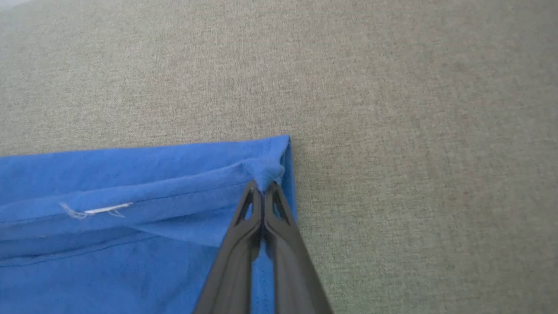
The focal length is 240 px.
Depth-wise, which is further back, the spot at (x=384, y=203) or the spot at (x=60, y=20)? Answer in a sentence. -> From the camera's viewpoint, the farther of the spot at (x=384, y=203) and the spot at (x=60, y=20) is the spot at (x=60, y=20).
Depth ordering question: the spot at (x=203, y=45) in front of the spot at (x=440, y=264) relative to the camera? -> no
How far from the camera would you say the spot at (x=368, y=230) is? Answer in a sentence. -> The distance between the lens and the spot at (x=368, y=230) is 14.5 cm.
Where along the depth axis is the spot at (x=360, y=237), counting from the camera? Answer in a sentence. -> The depth of the spot at (x=360, y=237) is 14.4 cm.
